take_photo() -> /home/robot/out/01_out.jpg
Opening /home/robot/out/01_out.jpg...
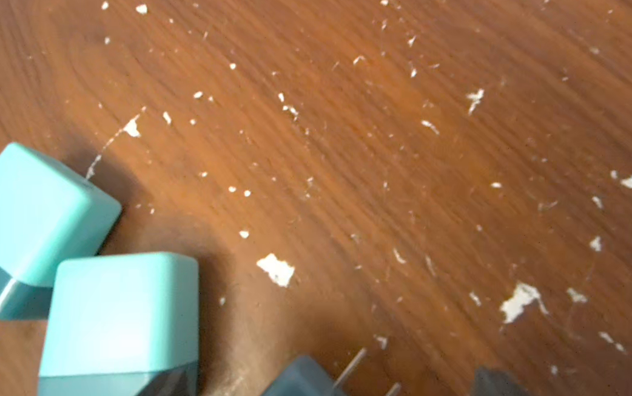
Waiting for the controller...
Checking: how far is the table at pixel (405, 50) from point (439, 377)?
11.3 cm
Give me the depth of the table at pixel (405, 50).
16.4 cm
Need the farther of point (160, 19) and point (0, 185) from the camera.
Point (160, 19)
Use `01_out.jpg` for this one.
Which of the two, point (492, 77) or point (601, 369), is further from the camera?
Point (492, 77)
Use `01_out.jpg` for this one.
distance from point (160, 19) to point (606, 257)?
19.6 cm
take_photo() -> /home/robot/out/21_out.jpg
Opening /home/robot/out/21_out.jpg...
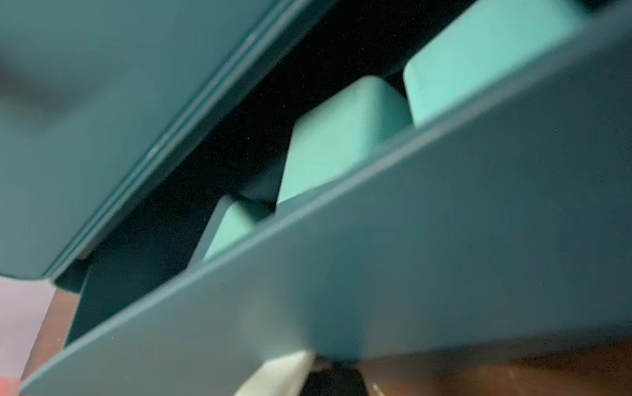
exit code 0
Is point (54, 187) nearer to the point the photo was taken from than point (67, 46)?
No
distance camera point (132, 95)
7.4 cm
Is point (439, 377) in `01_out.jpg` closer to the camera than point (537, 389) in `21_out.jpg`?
No
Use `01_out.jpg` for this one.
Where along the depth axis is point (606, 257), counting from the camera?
14.1 cm
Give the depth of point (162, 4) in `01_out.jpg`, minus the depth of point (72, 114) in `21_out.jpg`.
10.4 cm
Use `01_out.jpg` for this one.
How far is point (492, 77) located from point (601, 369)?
9.9 cm
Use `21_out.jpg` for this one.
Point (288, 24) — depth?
6.4 cm
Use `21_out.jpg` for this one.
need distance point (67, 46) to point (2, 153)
3.6 cm
